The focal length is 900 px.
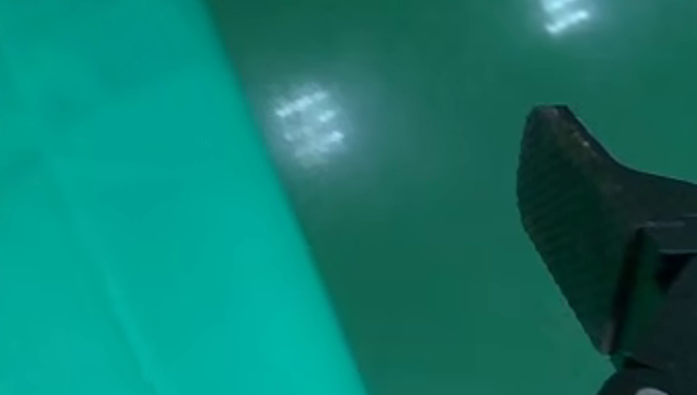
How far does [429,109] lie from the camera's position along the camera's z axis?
548mm

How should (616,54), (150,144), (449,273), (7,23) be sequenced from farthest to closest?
(616,54)
(449,273)
(150,144)
(7,23)

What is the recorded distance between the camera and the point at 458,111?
1.849ft

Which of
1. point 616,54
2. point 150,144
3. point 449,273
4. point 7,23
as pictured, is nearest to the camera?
point 7,23

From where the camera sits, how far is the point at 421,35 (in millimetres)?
547

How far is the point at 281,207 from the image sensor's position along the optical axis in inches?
18.45

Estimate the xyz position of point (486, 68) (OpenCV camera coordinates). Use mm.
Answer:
(85, -83, 583)

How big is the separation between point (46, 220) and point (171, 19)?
0.12 m

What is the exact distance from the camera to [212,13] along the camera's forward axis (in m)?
0.45

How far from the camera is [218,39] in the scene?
1.477 feet

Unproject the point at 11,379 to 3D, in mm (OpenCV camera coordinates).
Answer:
(-143, 78, 370)

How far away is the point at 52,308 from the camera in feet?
1.26

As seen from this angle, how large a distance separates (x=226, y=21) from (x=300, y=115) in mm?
66

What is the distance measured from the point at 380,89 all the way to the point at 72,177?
0.20 meters

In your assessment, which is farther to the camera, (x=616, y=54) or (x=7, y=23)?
(x=616, y=54)

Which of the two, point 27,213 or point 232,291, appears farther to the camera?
point 232,291

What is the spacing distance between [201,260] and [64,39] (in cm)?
12.6

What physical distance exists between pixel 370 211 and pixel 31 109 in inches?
8.02

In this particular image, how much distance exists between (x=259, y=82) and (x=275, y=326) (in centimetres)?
12.5

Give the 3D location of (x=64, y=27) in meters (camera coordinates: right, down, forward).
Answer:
(-0.131, -0.078, 0.394)

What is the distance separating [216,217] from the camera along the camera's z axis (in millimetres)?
442

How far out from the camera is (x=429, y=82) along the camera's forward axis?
55.0 centimetres
